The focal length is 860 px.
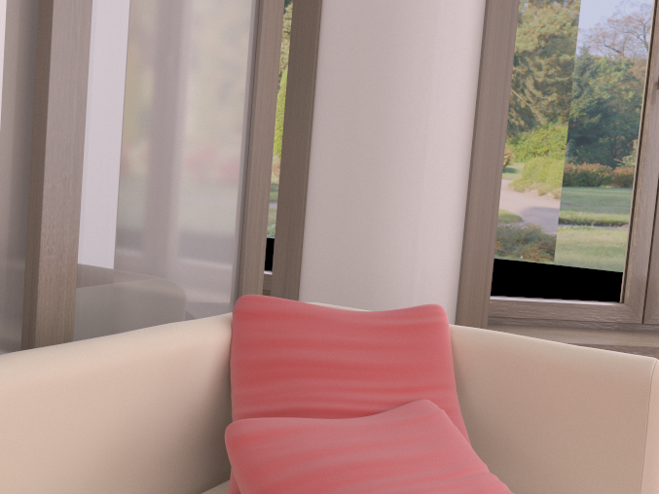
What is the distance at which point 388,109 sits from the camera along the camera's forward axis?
3.28 meters

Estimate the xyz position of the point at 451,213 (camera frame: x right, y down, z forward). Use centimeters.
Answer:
(46, -13, 326)

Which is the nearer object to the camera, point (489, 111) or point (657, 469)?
point (657, 469)

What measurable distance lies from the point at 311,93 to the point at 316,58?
0.46 feet

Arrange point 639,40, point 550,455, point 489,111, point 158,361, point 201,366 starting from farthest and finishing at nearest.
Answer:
point 639,40
point 489,111
point 550,455
point 201,366
point 158,361

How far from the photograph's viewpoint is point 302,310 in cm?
179

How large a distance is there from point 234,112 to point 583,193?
2.12 meters

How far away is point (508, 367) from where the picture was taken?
1819mm

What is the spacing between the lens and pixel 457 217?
3.27m

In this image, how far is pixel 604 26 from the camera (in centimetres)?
371

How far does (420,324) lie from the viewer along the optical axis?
1.83 metres

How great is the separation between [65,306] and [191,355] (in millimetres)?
268

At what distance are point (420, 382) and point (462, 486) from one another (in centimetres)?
33

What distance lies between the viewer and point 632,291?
385cm

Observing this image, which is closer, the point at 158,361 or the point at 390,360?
the point at 158,361

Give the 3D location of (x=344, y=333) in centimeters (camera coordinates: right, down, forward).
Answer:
(3, 18, 177)

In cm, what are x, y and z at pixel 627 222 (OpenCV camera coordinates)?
(131, -11, 383)

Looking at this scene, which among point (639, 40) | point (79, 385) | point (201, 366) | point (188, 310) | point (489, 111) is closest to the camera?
point (79, 385)

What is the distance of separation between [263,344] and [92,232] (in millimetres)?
411

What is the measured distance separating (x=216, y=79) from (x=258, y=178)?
0.30 m

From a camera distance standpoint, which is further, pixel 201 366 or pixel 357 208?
pixel 357 208

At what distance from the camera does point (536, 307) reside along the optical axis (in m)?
3.76

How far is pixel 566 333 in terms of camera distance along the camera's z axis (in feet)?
12.0
